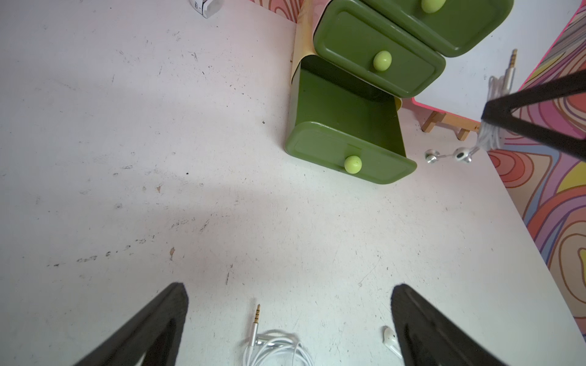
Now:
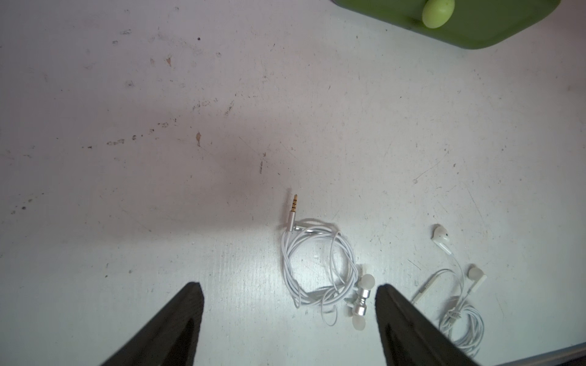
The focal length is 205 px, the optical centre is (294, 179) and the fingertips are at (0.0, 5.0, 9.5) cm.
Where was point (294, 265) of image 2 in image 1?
out of view
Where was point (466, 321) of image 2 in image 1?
out of view
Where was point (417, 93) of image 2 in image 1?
[350, 212]
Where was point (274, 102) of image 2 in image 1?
[243, 220]
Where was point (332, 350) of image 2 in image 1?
out of view
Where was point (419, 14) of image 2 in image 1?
[343, 164]
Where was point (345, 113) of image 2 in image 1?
[299, 228]
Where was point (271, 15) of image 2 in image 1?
[244, 159]
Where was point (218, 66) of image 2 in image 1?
[199, 192]
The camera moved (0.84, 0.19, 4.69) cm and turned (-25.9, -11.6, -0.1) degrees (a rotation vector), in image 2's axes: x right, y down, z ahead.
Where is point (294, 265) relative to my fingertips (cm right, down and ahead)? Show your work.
In image 1: out of view, so can't triangulate
Estimated depth: about 18.8 cm
Right of the camera: about 0.0 cm
Down from the camera: about 7.4 cm
From the fingertips = (right, down, depth) - fingertips = (0.0, 7.4, 18.8) - (0.0, 5.0, 9.5) = (0.0, 2.4, 9.3) cm
Between the fingers? no
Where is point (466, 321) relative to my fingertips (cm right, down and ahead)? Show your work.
In image 1: out of view, so can't triangulate
Estimated depth: about 22.6 cm
Right of the camera: about 19.1 cm
Down from the camera: about 14.7 cm
From the fingertips = (right, down, depth) - fingertips = (19.1, 14.7, 22.6) - (0.0, 5.0, 9.5) = (19.1, 9.7, 13.1) cm
Between the fingers? no
